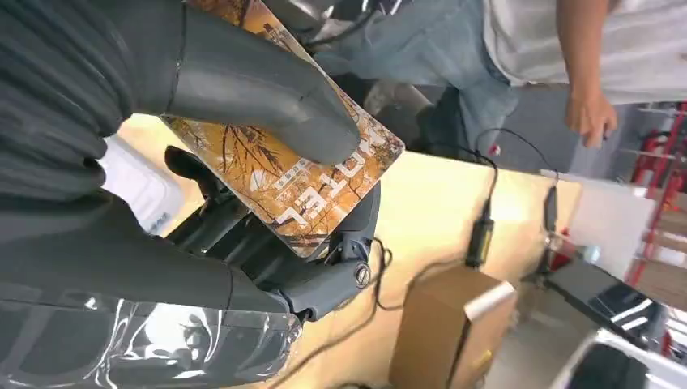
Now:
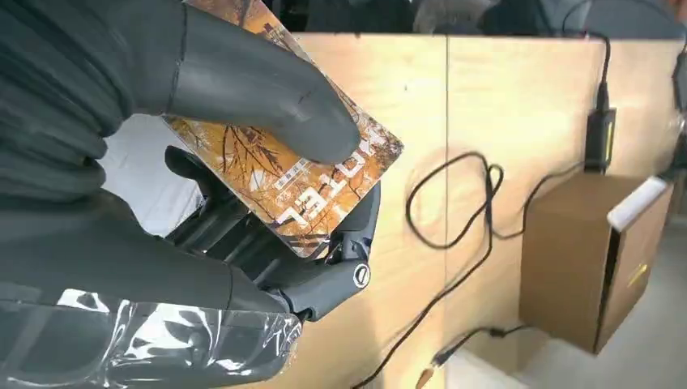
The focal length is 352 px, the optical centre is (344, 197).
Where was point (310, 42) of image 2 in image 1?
hidden
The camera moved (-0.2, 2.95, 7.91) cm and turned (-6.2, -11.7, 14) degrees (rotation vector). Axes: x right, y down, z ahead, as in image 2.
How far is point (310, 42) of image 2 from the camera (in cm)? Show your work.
Match in image 1: hidden, so can't triangulate
Depth ≈ 28.5 cm
